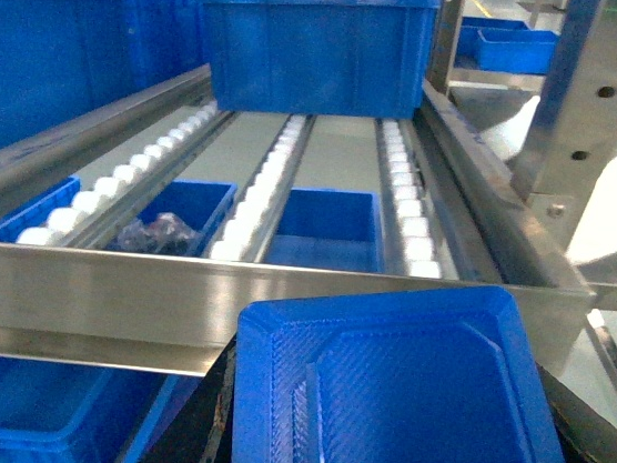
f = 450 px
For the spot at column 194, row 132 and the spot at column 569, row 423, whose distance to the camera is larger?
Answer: The spot at column 194, row 132.
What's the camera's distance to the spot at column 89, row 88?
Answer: 62.6 cm.
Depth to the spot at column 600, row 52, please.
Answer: 29.3 cm.
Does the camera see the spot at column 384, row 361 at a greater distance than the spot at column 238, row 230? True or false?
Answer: False.
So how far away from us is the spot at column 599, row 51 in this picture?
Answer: 29.2 cm.
